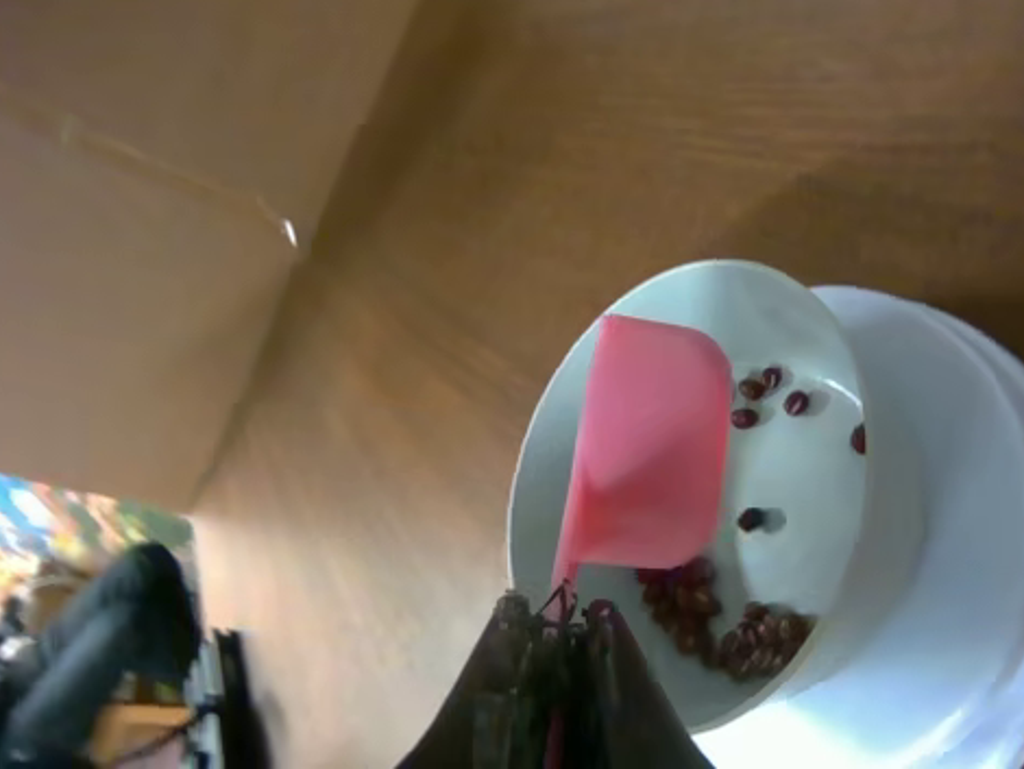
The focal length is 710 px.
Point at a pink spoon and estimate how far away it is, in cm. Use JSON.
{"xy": [643, 454], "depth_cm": 11.0}
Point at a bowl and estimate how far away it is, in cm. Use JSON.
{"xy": [822, 334], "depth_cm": 16.4}
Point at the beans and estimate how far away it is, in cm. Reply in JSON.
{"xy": [698, 619], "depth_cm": 20.5}
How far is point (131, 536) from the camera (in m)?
2.41
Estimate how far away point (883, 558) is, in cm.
15.2
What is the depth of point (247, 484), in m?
0.76
